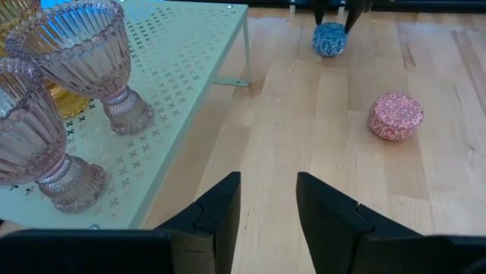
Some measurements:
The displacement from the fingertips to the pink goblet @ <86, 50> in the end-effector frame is 4 in to the left, 2 in up and 2 in forward.
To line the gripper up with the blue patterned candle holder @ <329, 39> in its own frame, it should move 6 in to the right and 3 in up.
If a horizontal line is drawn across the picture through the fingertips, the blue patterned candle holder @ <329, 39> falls above it.
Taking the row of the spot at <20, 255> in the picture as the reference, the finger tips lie above it.
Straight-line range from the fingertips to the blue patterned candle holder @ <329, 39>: 16 in.
